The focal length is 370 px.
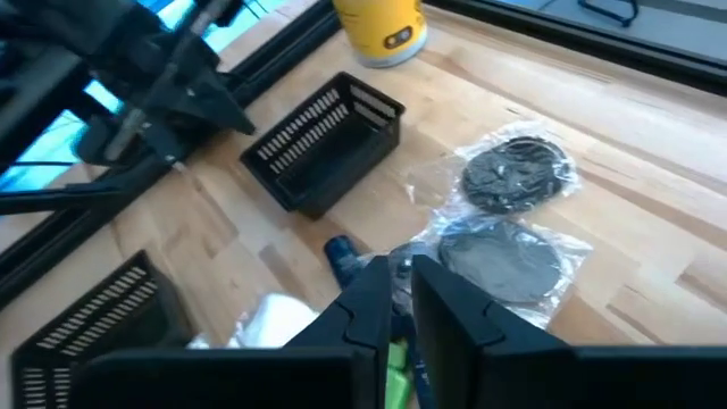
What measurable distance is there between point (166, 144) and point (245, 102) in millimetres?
125

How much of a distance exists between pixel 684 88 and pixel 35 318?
2.493 ft

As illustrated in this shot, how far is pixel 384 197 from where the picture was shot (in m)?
0.386

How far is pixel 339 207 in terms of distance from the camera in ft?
1.301

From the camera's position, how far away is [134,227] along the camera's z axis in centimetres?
47.9

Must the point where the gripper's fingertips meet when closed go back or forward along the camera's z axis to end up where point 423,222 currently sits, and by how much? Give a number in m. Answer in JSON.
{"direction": "forward", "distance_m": 0.247}

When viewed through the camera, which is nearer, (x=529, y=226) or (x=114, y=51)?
(x=114, y=51)

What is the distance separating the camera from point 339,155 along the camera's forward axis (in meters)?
0.429

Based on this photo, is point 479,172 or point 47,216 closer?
point 479,172

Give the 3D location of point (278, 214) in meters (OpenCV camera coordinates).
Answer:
(-0.104, 0.010, 0.417)

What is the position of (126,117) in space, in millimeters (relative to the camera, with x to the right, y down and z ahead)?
(-186, -67, 277)

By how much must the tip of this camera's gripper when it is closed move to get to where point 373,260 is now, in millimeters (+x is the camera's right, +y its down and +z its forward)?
(-10, -3, -8)

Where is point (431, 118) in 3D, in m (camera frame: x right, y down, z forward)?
(0.070, -0.100, 0.425)

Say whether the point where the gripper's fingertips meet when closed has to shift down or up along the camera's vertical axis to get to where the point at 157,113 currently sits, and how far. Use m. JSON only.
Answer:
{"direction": "up", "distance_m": 0.091}

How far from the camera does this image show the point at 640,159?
0.326m

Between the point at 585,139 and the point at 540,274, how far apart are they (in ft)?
0.517

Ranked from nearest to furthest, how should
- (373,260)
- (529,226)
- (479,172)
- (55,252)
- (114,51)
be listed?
(373,260) → (114,51) → (529,226) → (479,172) → (55,252)

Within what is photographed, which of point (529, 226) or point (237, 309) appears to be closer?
point (529, 226)

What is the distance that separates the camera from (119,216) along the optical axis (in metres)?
0.501

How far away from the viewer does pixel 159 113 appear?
11.24 inches

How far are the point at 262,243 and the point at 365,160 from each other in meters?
0.144

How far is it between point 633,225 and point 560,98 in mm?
157

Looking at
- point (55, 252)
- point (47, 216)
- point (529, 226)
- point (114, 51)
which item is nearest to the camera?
point (114, 51)

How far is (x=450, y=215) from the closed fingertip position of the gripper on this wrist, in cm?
24.7

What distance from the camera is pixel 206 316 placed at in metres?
0.375

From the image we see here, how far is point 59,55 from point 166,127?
1.276 feet

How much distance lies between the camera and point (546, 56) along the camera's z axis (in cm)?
42.2
